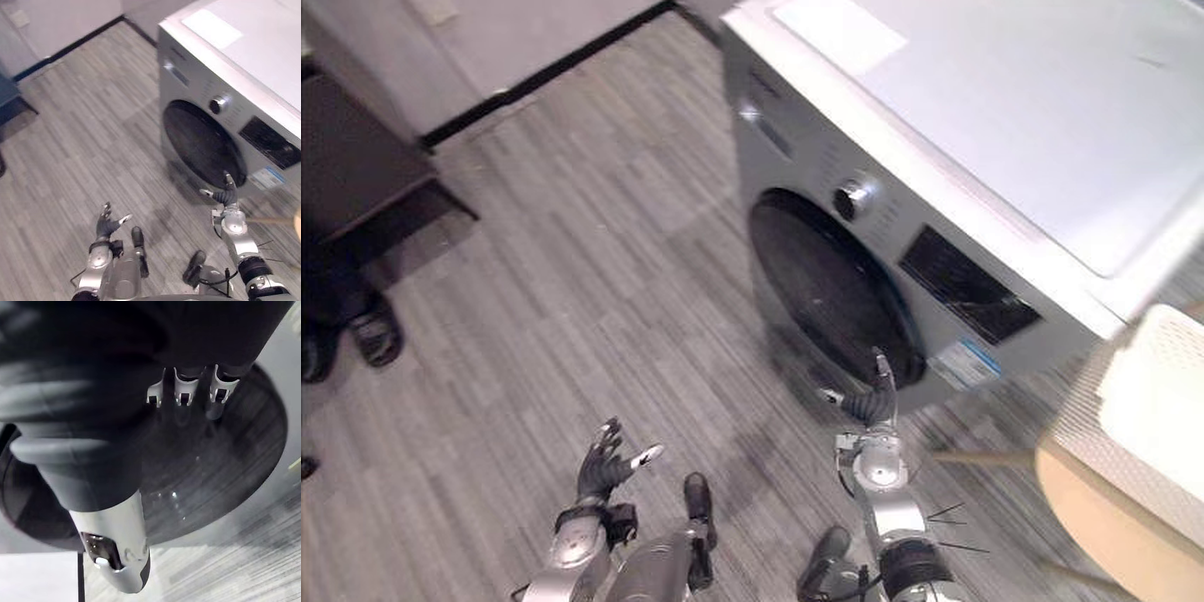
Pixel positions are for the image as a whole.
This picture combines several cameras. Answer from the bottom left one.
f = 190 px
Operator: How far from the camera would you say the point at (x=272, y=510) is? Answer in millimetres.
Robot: 541
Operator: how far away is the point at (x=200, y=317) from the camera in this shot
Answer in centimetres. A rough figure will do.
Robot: 5
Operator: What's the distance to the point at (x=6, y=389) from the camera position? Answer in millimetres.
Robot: 47
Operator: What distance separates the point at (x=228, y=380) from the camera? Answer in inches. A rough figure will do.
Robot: 5
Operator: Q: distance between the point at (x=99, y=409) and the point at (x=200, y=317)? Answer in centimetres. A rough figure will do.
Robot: 4
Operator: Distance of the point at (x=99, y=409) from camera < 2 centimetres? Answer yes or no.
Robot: no
